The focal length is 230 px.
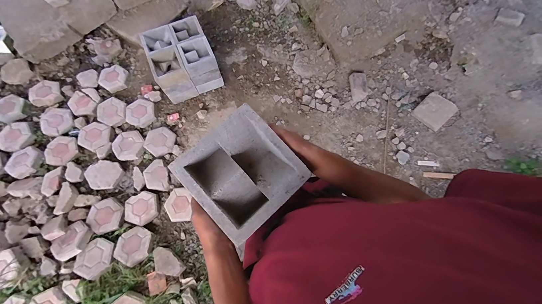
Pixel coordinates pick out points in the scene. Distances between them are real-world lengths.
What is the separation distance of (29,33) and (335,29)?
2.20 metres

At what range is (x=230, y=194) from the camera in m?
0.45

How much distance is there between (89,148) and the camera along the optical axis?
155.2cm

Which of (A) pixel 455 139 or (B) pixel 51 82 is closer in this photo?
(A) pixel 455 139

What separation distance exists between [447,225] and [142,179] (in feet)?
5.37

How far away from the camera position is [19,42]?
1.68m

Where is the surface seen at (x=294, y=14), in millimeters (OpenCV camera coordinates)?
(192, -1115, 1854)

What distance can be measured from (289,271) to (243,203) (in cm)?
21.0

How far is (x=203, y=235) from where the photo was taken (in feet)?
1.34

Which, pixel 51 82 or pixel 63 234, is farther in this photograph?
pixel 51 82

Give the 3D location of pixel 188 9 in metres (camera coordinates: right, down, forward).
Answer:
(-0.676, -1.164, 1.868)

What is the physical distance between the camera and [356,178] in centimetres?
44.4

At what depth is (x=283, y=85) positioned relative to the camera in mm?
1765

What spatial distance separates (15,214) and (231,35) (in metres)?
1.87

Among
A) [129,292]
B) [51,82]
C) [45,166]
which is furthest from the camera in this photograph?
[51,82]

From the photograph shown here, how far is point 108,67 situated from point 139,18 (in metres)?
0.45

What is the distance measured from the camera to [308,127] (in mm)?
1672

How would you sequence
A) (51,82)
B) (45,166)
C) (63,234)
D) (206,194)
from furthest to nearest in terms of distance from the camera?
(51,82)
(45,166)
(63,234)
(206,194)

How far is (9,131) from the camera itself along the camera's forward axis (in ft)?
5.14

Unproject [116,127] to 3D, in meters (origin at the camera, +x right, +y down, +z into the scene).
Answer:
(-1.103, -0.177, 1.637)

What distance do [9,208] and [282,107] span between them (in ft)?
6.05

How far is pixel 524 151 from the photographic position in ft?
4.69
